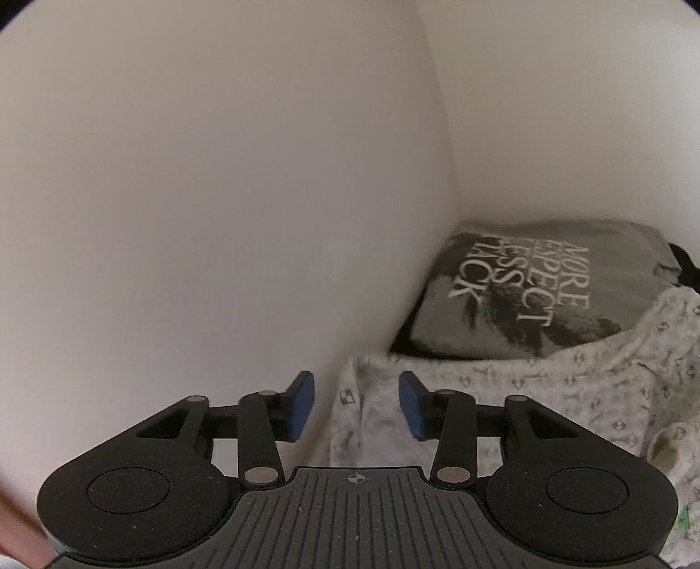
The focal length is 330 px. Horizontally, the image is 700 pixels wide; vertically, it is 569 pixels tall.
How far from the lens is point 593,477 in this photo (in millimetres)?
51

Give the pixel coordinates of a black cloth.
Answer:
(682, 262)

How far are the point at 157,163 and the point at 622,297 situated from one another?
14.81 inches

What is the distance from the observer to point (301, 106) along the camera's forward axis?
0.617 ft

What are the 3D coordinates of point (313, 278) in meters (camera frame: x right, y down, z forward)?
(-0.030, -0.015, 0.217)

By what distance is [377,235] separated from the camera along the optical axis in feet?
0.920

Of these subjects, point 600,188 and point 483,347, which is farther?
point 600,188

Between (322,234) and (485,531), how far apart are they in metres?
0.202

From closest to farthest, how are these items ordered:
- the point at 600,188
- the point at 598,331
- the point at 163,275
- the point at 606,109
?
1. the point at 163,275
2. the point at 598,331
3. the point at 606,109
4. the point at 600,188

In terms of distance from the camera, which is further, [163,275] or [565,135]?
[565,135]

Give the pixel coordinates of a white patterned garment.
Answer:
(546,394)

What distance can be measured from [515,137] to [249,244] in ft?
1.333

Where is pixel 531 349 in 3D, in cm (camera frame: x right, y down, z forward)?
(14.7, 4.2, 24.9)

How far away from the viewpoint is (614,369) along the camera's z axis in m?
0.199

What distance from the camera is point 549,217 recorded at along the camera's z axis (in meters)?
0.417

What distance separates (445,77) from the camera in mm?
379

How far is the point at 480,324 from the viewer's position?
0.287 meters

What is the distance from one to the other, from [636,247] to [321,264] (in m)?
0.394

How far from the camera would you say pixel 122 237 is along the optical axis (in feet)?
0.360
